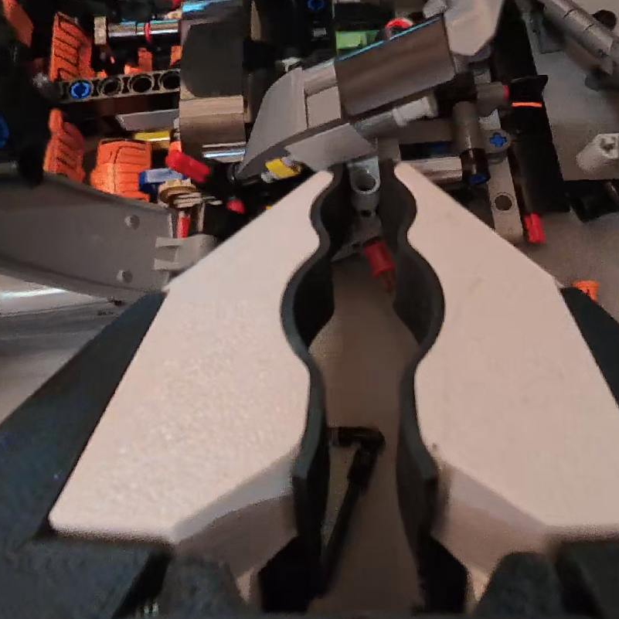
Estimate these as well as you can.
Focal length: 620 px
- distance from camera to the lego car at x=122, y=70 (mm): 171
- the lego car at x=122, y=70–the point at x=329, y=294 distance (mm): 106
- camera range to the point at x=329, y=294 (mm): 107
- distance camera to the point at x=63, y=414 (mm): 80
